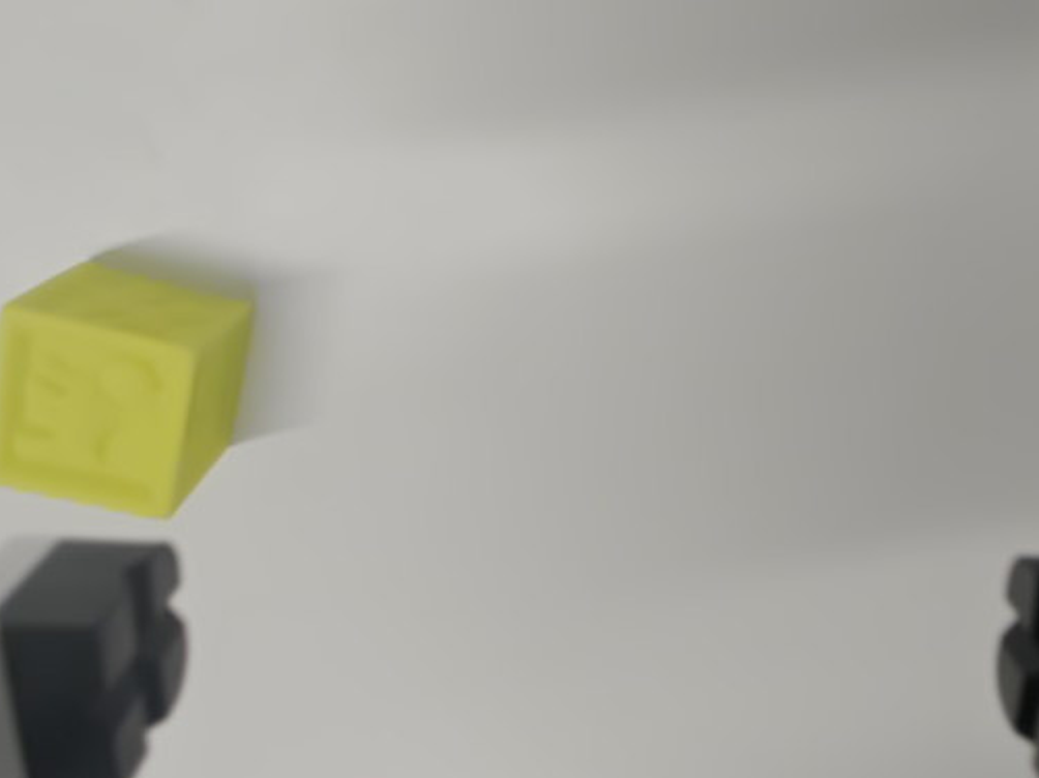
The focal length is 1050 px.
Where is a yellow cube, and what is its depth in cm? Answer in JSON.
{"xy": [114, 387], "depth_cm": 29.8}
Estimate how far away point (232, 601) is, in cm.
36.6
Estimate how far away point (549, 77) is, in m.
0.325
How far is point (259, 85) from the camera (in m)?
0.325
